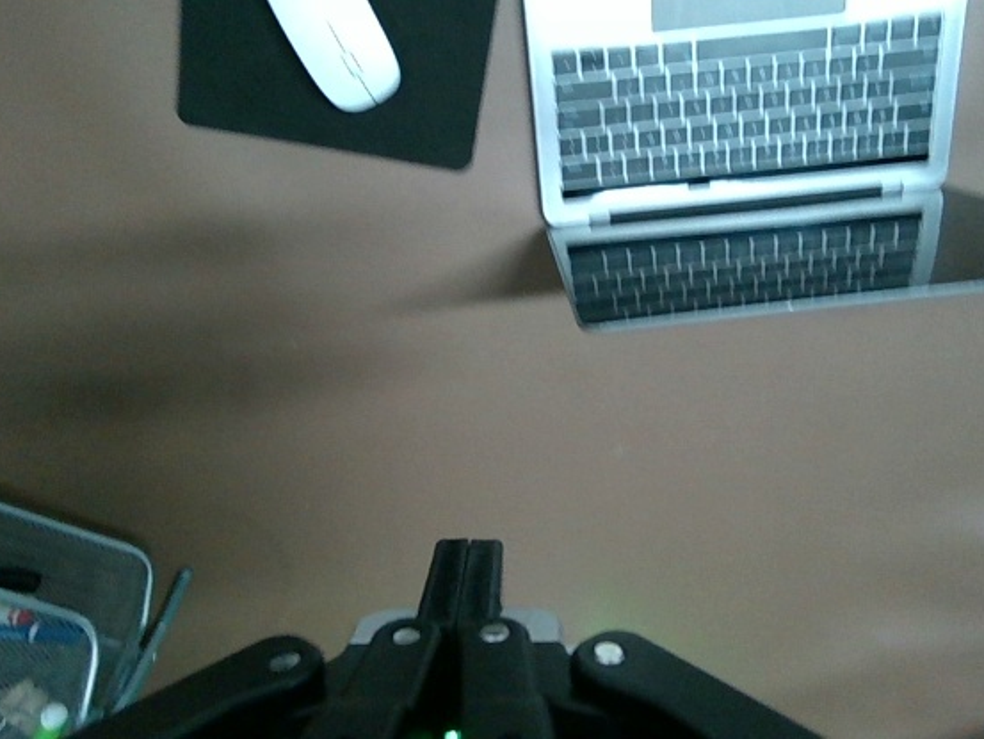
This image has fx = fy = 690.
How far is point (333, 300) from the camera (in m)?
0.524
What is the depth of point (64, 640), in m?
0.544
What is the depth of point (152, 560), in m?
0.598
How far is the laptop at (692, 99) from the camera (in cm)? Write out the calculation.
Physical span ≈ 30.1 cm
Edge pixels: (534, 113), (958, 76)
Span in the image = √((958 - 534)² + (113 - 76)²) = 426 px
Depth = focal length · physical span / span in the image = 690 · 30.1 / 426 = 48.8 cm
